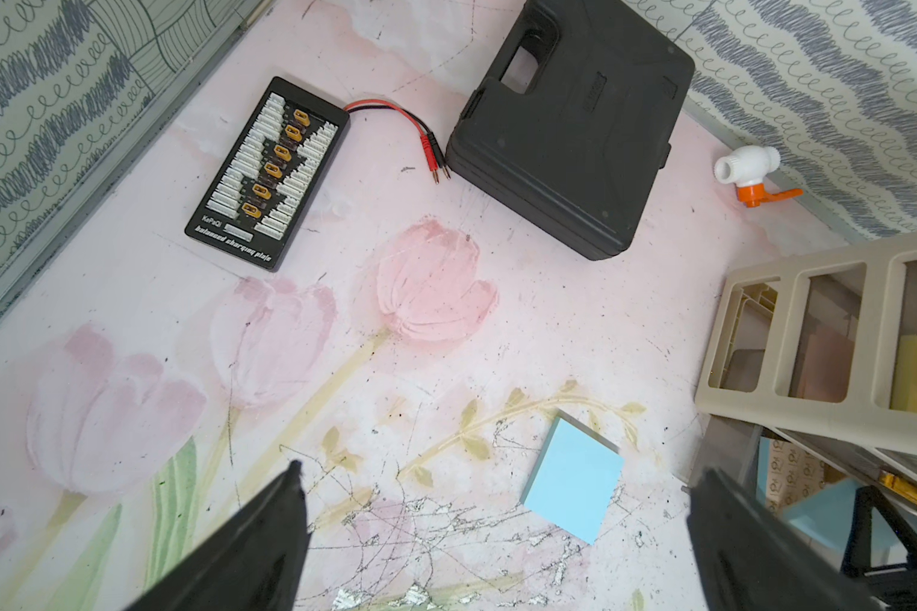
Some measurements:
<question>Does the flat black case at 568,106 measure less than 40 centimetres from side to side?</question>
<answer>Yep.</answer>
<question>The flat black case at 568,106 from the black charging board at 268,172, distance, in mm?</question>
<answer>~261 millimetres</answer>
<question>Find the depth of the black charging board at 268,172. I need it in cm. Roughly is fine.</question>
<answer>Maybe 33 centimetres.</answer>
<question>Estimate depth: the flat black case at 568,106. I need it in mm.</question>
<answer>I'd estimate 370 millimetres.</answer>
